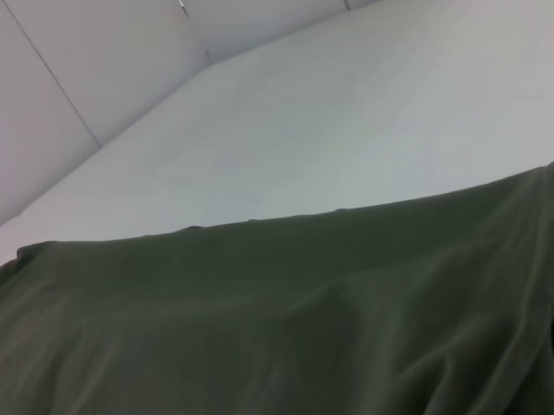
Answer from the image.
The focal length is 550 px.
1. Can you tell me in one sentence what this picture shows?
A piece of dark green fabric with soft folds lies across a plain white surface, with pale panels visible in the upper left.
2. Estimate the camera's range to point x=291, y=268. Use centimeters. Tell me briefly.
Its depth is about 36.7 centimeters.
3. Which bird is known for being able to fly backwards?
The hummingbird
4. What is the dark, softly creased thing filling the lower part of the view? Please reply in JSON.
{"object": "dark green fabric"}
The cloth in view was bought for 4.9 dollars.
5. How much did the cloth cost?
The cloth cost 4.9 dollars.
